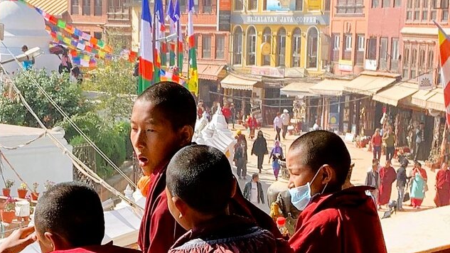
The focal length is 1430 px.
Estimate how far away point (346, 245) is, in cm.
378.0
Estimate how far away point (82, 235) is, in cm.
332.2
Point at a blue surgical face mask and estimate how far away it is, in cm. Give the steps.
Pixel: (303, 193)
Edge pixels: (294, 207), (323, 164)
Size in pixels = √((323 - 294)² + (207 - 164)²) = 52 px
Real size ≈ 14.2 cm
Distance from the camera = focal length × real size / size in pixels = 1430 × 14.2 / 52 = 390.5 cm
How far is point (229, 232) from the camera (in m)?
3.32
